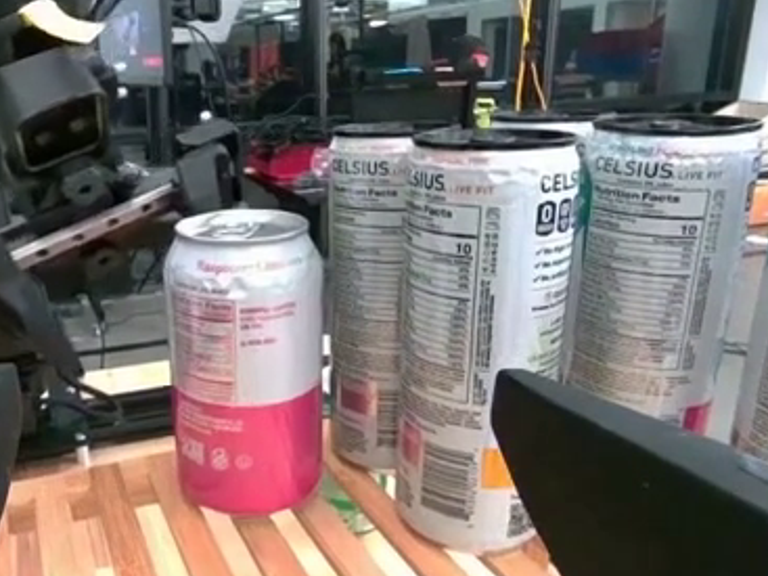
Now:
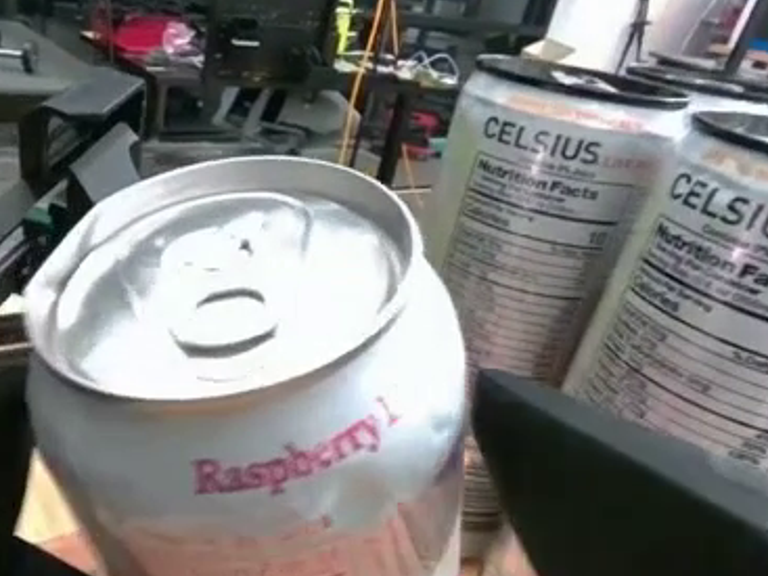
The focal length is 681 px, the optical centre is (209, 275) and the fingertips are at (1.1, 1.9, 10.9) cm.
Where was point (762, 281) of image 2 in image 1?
[432, 212]
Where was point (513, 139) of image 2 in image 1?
[344, 169]
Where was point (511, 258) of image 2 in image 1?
[361, 242]
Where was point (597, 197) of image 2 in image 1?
[396, 194]
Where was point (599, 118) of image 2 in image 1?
[393, 147]
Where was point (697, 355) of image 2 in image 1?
[421, 262]
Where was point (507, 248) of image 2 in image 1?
[358, 235]
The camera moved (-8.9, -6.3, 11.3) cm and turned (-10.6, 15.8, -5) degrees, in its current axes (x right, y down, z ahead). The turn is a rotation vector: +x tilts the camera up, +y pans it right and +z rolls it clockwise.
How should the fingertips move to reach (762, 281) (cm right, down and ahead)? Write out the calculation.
In image 1: (432, 212)
Lens distortion: small
Corrected for the turn = (432, 212) rotated by (10.6, -15.8, 5) degrees = (250, 99)
Parallax in x = 250 - 762 = -512 px
Pixels from centre = 250 - 209 = 41 px
Depth = (focal length * move right - pixels from centre * move ahead) / parallax = (681 * (-8.9) - 41 * 11.3) / (-512) = (-6060.9 - 463.3) / (-512) = -6524.2 / (-512) = 12.7 cm
Right of the camera: about 10.5 cm
Down from the camera: about 0.1 cm
From the fingertips = (right, down, depth) - fingertips = (10.5, 0.1, 12.7) - (1.1, 1.9, 10.9) = (9.4, -1.8, 1.8) cm
Would closing now pinch that exact spot? no
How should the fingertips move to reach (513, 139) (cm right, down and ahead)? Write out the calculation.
In image 1: (344, 169)
Lens distortion: small
Corrected for the turn = (344, 169) rotated by (10.6, -15.8, 5) degrees = (170, 42)
Parallax in x = 170 - 513 = -343 px
Pixels from centre = 170 - 209 = -39 px
Depth = (focal length * move right - pixels from centre * move ahead) / parallax = (681 * (-8.9) - (-39) * 11.3) / (-343) = (-6060.9 - (-440.7)) / (-343) = -5620.2 / (-343) = 16.4 cm
Right of the camera = (x - centre x) * depth / focal length = (513 - 209) * 16.4 / 681 = 7.3 cm
Down from the camera = (y - centre y) * depth / focal length = (139 - 275) * 16.4 / 681 = -3.3 cm
From the fingertips = (right, down, depth) - fingertips = (7.3, -3.3, 16.4) - (1.1, 1.9, 10.9) = (6.2, -5.2, 5.5) cm
Would closing now pinch that exact spot? no
